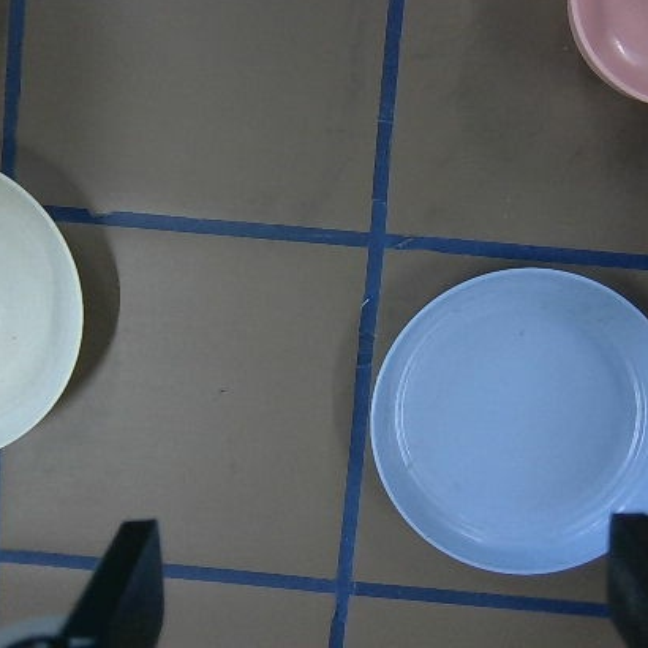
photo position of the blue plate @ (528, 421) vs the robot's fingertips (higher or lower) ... higher
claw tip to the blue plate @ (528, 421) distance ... 355 millimeters
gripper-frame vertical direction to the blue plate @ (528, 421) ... down
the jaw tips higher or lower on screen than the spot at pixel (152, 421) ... lower
